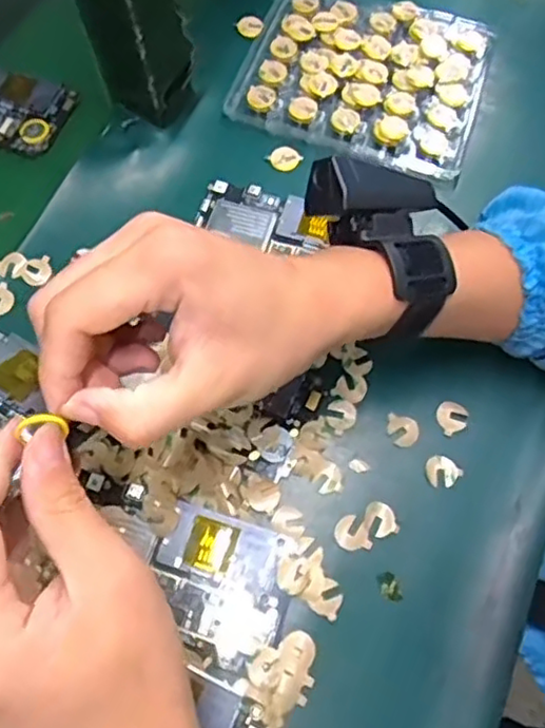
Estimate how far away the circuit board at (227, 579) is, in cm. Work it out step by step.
Edges: (223, 515), (224, 671)
Actual size ≈ 8.0 cm
Apparent size = √((224 - 223)² + (671 - 515)²) = 156 px
Focal length ≈ 670 px
Distance from the camera = focal length × actual size / apparent size = 670 × 8.0 / 156 = 34.4 cm
